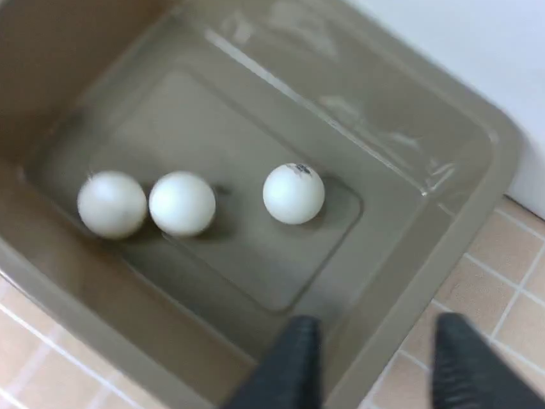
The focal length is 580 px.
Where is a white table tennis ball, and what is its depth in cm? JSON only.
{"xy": [292, 188], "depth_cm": 36.0}
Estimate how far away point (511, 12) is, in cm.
25.8
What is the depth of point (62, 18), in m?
0.340
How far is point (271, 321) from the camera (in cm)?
36.7
